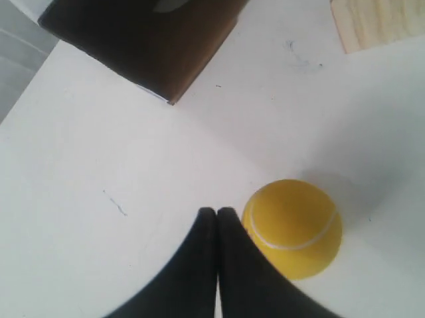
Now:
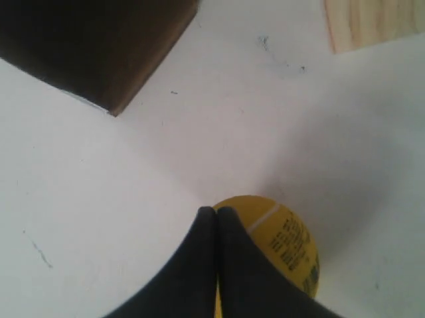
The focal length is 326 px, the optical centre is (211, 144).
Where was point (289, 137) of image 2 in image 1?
[308, 118]
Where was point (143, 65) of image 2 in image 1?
[194, 65]
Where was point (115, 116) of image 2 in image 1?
[173, 105]
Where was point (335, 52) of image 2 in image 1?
[346, 52]
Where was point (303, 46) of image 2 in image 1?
[321, 48]
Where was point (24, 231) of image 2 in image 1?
[103, 192]
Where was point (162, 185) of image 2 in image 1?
[209, 156]
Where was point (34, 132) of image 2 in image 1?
[109, 119]
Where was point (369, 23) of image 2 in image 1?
[370, 30]
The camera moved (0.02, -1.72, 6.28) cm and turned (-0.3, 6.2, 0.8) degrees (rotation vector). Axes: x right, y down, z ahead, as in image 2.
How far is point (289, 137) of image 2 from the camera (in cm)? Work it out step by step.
Match in image 1: (308, 118)
Lens distortion: small
Corrected for the turn = (308, 118) rotated by (0.3, -6.2, -0.8) degrees = (270, 116)
Disparity in y = 116 - 137 = -21 px
Pixels from centre = 116 - 144 = -28 px
Depth = (focal length * move down - pixels from centre * move ahead) / disparity = (326 * (-1.72) - (-28) * 6.28) / (-21) = (-560.72 - (-175.84)) / (-21) = -384.88 / (-21) = 18.3 cm
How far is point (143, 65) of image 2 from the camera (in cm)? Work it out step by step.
Match in image 1: (194, 65)
Lens distortion: small
Corrected for the turn = (194, 65) rotated by (0.3, -6.2, -0.8) degrees = (157, 63)
Disparity in x = 157 - 143 = 14 px
Pixels from centre = 157 - 211 = -54 px
Depth = (focal length * move right - pixels from centre * move ahead) / disparity = (326 * 0.02 - (-54) * 6.28) / 14 = (6.52 - (-339.12)) / 14 = 345.64 / 14 = 24.7 cm
